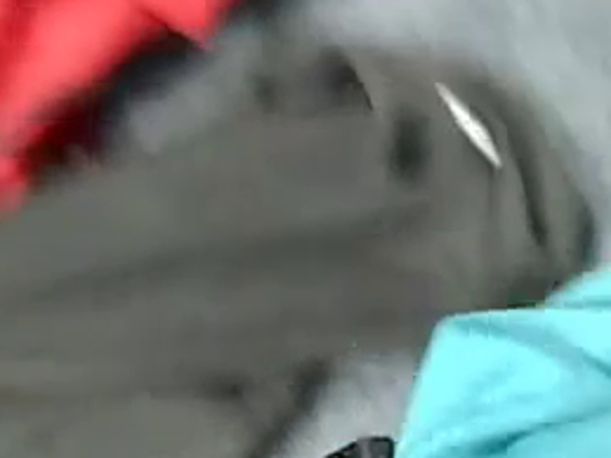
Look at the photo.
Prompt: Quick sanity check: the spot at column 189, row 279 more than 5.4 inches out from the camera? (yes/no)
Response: Yes

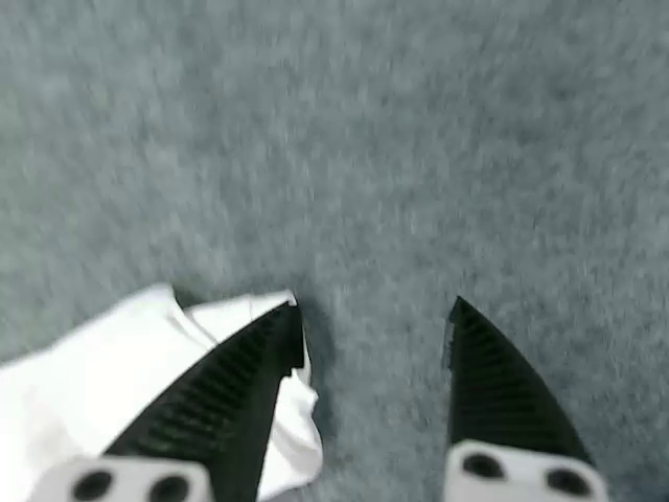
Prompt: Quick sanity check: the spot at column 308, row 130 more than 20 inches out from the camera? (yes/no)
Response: No

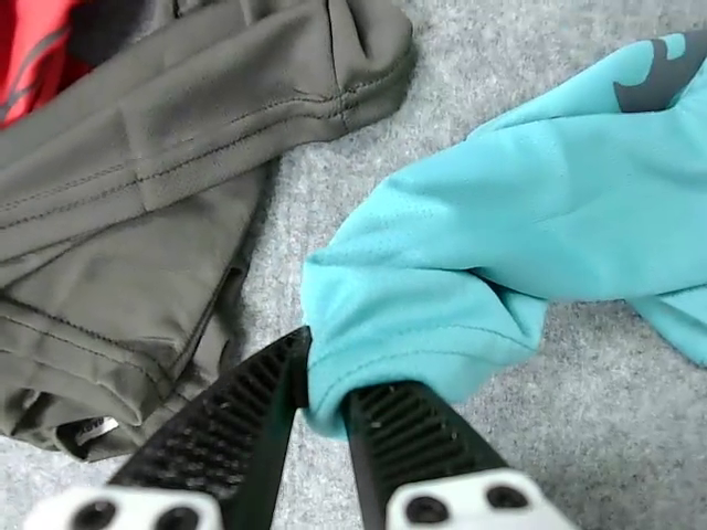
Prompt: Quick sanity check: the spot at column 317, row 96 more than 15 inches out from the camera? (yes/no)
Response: No

